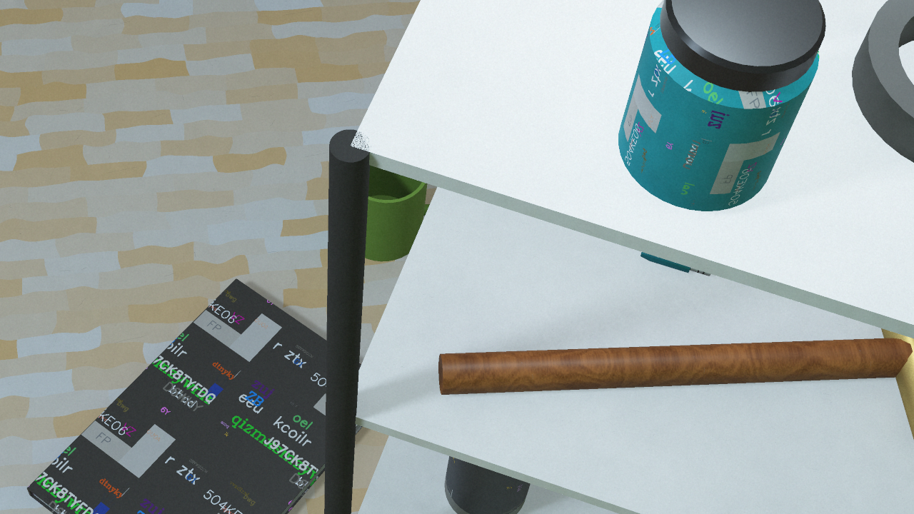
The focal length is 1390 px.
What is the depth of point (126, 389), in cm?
111.8
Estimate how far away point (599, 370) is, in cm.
84.2
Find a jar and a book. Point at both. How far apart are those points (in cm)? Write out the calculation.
Jar: at (717, 97), depth: about 55.0 cm
Book: at (206, 422), depth: about 110.7 cm
Gap in the image plane: about 36.1 cm
Depth gap = 110.7 - 55.0 = 55.7 cm
Straight-line distance = sqrt(gap in the image plane^2 + depth gap^2) = sqrt(36.1^2 + 55.7^2) = 66.4 cm
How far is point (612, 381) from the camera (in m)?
0.85
